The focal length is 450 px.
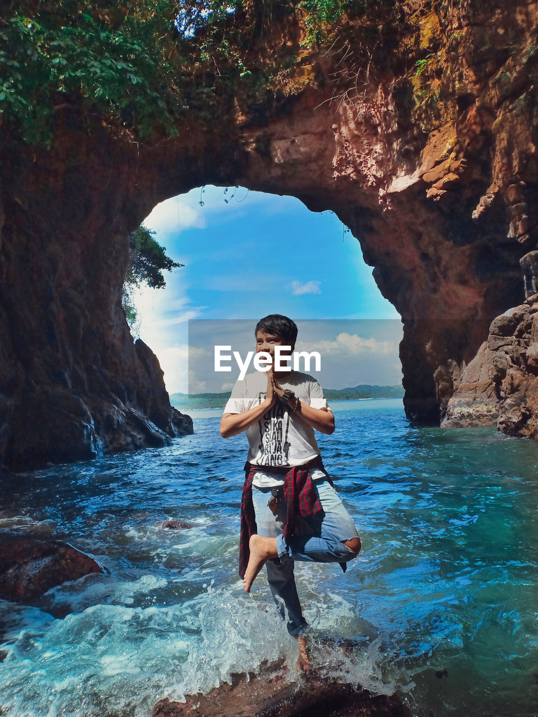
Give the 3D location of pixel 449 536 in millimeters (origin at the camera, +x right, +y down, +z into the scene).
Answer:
(1695, 1679, 4246)

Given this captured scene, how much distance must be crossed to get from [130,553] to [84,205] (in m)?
11.2

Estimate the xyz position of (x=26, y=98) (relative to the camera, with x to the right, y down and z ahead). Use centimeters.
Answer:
(-466, -500, 866)

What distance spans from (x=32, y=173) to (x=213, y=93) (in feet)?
17.0

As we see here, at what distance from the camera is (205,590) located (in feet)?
11.2

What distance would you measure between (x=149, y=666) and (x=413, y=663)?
1.38 metres

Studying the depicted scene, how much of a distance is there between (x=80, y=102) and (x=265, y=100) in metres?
4.77

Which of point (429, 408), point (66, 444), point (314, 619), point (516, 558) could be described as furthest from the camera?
point (429, 408)

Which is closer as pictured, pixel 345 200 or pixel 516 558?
pixel 516 558

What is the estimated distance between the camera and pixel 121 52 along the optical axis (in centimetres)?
891

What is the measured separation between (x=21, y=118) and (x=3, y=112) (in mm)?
543

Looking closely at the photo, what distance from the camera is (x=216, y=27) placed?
11.8 m

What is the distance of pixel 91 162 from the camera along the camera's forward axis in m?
12.2

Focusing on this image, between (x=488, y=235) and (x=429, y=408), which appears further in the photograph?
(x=429, y=408)

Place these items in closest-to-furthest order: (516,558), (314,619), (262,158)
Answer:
(314,619) → (516,558) → (262,158)

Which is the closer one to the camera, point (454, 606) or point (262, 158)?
point (454, 606)

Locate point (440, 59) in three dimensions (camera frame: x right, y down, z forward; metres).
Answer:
(4.22, -7.36, 11.12)

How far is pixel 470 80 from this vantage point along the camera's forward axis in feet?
34.6

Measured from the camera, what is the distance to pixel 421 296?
1648cm

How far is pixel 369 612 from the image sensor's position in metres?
2.90

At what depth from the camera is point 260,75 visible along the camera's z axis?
1216 centimetres

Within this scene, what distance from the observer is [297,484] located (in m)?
2.23

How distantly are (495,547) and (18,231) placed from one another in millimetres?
11656
